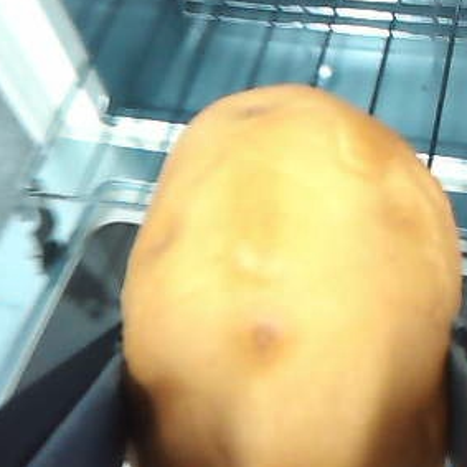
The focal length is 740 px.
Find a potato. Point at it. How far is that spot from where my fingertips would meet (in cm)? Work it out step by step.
Where the fingertips would meet: pixel (296, 340), depth ~ 13.4 cm
Potato: pixel (292, 289), depth ~ 9.9 cm
Forward = object depth - fingertip depth = 9.9 - 13.4 = -3.5 cm
Right of the fingertips ~ 0.0 cm
Down from the fingertips ~ -1.4 cm
Straight-line distance = sqrt(forward**2 + right**2 + down**2) = sqrt((-3.5)**2 + 0.0**2 + (-1.4)**2) = 3.8 cm
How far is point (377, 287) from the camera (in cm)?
10.4
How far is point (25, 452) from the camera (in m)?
0.086
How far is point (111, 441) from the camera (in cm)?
11.1
